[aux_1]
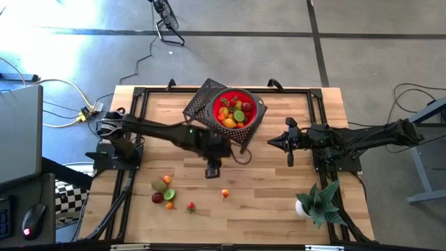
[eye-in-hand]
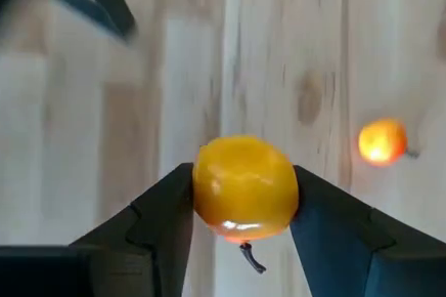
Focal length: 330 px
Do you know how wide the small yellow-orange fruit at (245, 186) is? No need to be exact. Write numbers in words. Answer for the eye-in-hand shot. three centimetres
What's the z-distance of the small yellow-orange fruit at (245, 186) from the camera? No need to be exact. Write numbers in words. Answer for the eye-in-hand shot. nine centimetres
